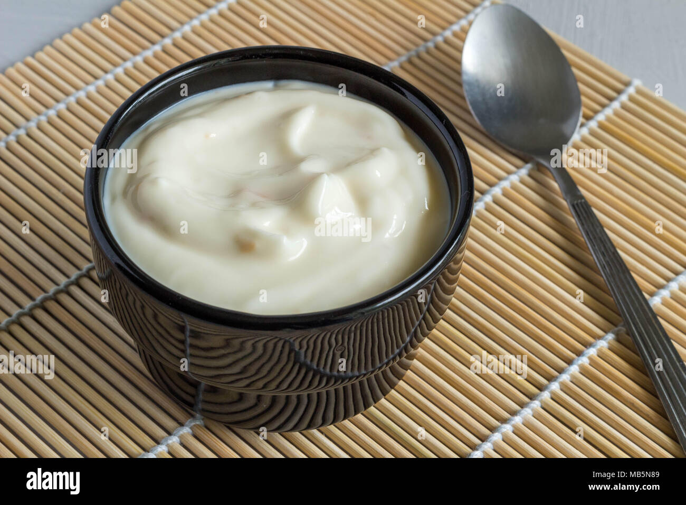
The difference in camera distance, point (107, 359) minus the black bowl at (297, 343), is 6.6 cm.
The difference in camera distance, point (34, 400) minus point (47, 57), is -9.2 cm.
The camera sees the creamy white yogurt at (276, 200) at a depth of 33.2 cm.
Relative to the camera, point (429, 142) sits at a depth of 35.1 cm.
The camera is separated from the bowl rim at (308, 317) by 30.1 cm.
